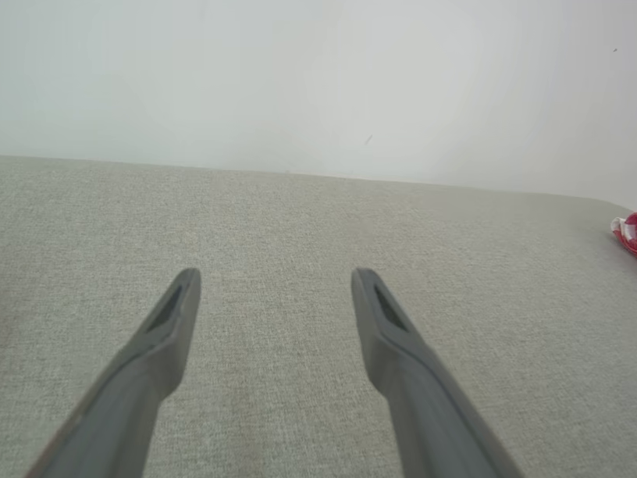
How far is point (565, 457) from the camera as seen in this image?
20.0 cm

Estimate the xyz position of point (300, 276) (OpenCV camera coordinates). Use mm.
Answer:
(-12, 24, 251)

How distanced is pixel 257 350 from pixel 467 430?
14.5 centimetres

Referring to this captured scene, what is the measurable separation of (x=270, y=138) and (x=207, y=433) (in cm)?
45.2

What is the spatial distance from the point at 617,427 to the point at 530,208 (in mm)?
305

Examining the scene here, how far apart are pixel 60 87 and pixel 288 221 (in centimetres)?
35.4

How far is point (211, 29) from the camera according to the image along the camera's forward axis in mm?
443

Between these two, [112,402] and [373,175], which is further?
[373,175]

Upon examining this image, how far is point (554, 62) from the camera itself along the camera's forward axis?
61.8 centimetres

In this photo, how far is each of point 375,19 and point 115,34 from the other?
0.322 meters

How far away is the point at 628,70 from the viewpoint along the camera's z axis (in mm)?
672

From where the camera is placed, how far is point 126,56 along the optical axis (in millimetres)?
429

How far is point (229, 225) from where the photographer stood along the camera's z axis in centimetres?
28.2

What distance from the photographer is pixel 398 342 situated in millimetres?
81

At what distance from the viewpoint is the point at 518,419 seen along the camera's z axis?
208 millimetres

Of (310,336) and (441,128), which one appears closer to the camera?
(310,336)

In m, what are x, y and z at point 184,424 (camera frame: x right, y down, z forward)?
(-0.057, 0.079, 0.157)

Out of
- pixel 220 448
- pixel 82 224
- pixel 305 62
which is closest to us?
pixel 220 448

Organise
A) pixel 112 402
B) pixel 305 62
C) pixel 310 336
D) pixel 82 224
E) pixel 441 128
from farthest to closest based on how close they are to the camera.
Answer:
pixel 441 128 → pixel 305 62 → pixel 82 224 → pixel 310 336 → pixel 112 402

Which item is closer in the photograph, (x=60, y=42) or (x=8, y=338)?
(x=8, y=338)

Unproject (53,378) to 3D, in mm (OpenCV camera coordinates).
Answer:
(-118, 63, 156)

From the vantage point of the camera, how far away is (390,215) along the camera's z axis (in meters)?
0.363

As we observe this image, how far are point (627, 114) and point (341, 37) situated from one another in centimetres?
56.7
